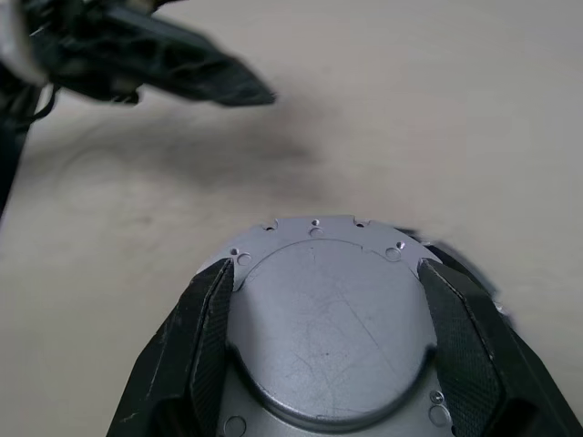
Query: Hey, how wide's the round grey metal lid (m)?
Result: Approximately 0.05 m.
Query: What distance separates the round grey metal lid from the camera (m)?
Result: Approximately 0.09 m.
